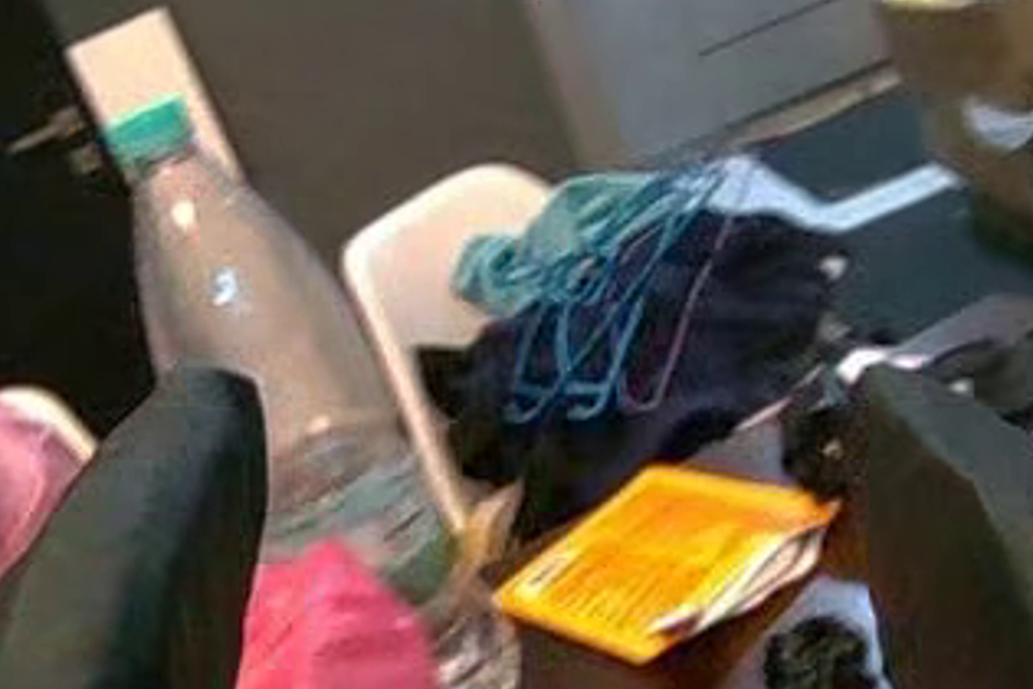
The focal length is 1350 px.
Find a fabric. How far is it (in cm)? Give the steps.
Position in the image: (736, 296)
Edges: (454, 455), (827, 268)
Apparent span = √((827 - 454)² + (455 - 268)²) = 417 px
Physical span ≈ 36.6 cm
Depth = focal length × physical span / apparent span = 1350 × 36.6 / 417 = 118.5 cm
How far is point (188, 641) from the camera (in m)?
0.08
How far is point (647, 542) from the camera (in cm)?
60.4
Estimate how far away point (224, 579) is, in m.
0.09
